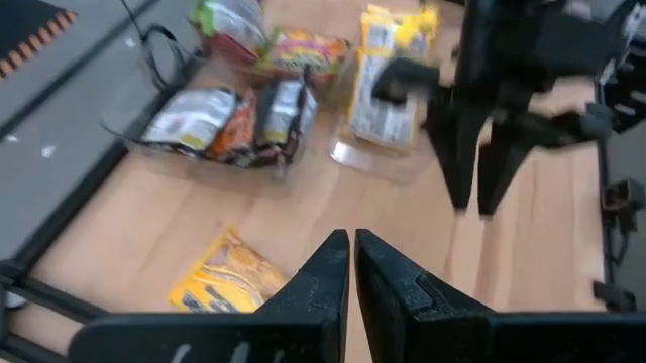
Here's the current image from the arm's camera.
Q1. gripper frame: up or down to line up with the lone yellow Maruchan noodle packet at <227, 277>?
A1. down

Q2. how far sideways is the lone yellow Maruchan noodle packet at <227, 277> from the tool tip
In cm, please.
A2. left: 12.6 cm

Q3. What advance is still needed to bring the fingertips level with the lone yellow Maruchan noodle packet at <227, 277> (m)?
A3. roughly 0.225 m

